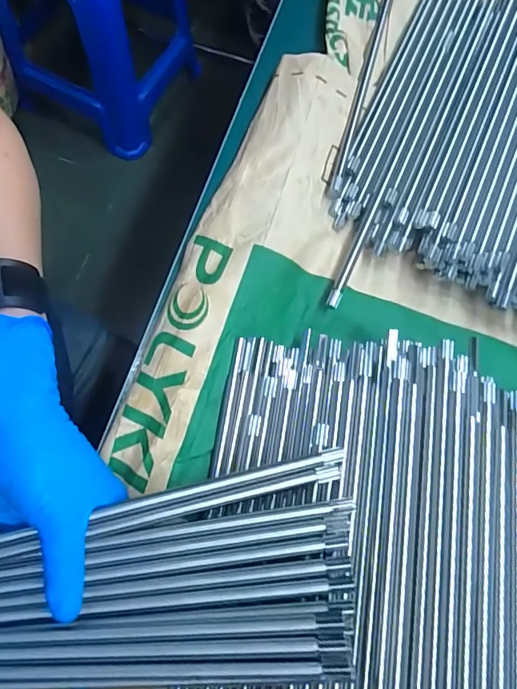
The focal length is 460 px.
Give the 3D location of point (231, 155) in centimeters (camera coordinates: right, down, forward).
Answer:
(-2.2, -15.5, 36.6)

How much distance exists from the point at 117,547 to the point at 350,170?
11.87 inches

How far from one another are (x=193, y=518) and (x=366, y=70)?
374 millimetres

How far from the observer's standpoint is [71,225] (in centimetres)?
122.5

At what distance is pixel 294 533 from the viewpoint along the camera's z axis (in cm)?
25.5

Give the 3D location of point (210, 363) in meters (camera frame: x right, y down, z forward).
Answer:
(-0.031, 0.012, 0.301)

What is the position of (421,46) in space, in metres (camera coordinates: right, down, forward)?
(0.142, -0.262, 0.395)

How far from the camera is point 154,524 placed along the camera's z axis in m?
0.26

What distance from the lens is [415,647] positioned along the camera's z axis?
0.29 metres

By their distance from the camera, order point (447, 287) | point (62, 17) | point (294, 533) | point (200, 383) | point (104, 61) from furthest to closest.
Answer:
point (62, 17), point (104, 61), point (447, 287), point (200, 383), point (294, 533)

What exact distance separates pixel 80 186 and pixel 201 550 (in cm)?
119.3

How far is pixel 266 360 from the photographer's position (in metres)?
0.32

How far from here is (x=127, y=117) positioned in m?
1.09

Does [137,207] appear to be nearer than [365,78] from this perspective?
No

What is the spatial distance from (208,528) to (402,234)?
0.24 metres

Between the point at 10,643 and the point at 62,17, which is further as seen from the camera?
the point at 62,17

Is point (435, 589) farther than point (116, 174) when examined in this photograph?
No

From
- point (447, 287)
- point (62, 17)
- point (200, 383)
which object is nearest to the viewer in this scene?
point (200, 383)

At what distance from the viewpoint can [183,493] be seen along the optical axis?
26.5 centimetres

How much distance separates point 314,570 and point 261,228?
21.3 cm

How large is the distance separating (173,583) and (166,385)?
111mm

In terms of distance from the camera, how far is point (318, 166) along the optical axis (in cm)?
34.9

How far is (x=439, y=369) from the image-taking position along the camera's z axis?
0.30 m
